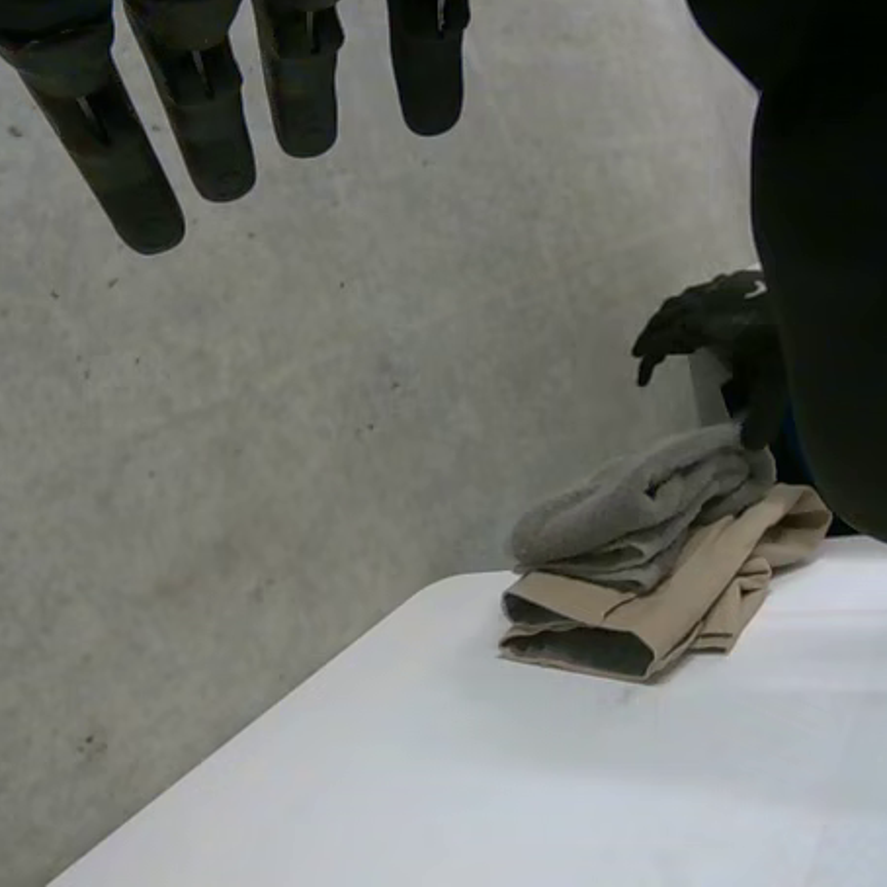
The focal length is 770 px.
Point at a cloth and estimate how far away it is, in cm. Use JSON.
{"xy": [575, 624], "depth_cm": 60.2}
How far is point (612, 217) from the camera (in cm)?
153.3
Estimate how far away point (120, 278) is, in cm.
73.9
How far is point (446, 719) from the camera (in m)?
0.60
